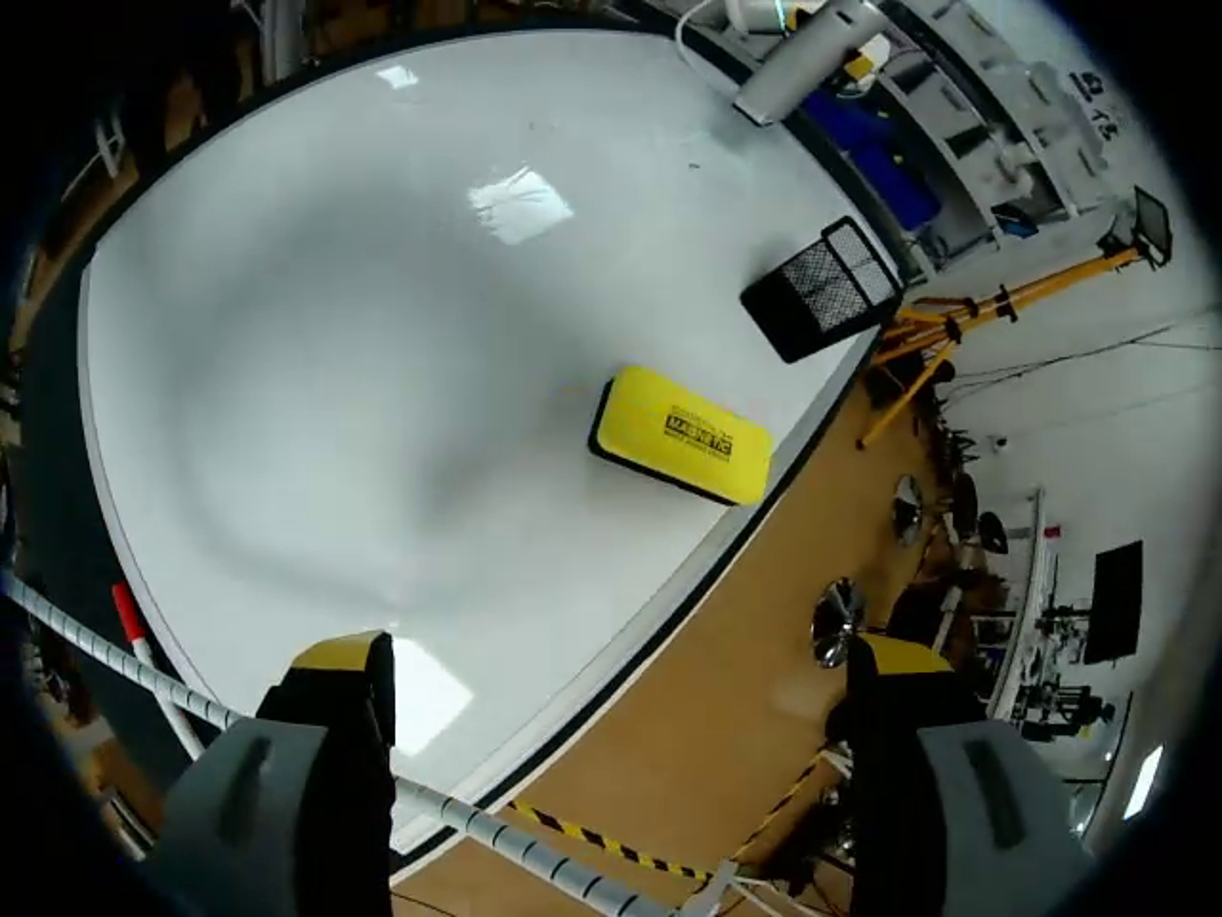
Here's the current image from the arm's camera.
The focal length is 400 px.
Is the yellow eraser at <655, 428> small enough across to fit a 1.4 inches opening?
[1] Yes
[2] No
2
Looking at this photo, what's the depth of the yellow eraser at <655, 428>?
[1] 8.5 inches
[2] 2.0 inches
[3] 5.2 inches
[4] 3.2 inches
1
